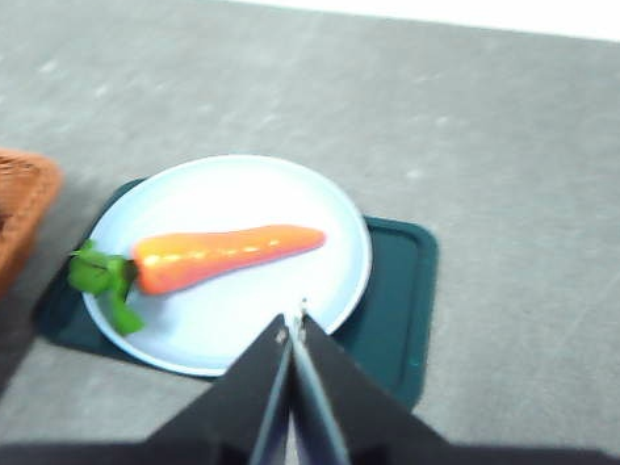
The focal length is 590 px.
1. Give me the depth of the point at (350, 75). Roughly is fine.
It's 62 cm away.
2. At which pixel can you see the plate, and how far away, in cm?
(321, 297), 41 cm
